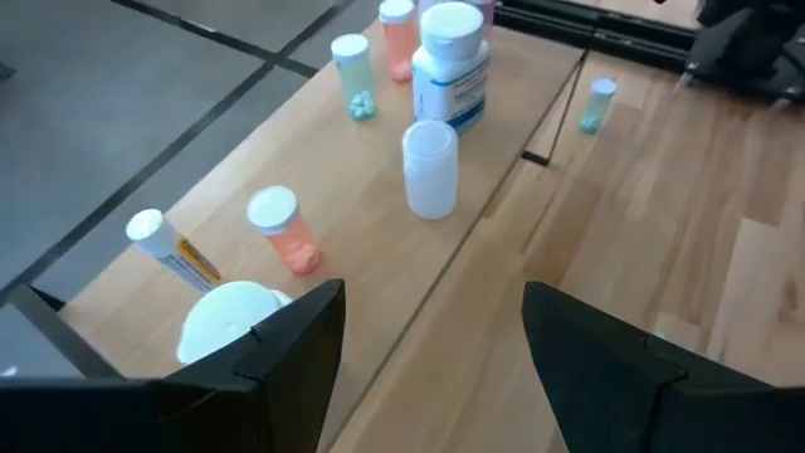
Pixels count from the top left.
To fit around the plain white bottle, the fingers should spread 3 centimetres.
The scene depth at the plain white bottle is 23 centimetres.
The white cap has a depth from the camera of 21 centimetres.
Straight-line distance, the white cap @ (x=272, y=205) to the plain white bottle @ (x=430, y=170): 9 centimetres.
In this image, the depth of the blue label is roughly 29 centimetres.
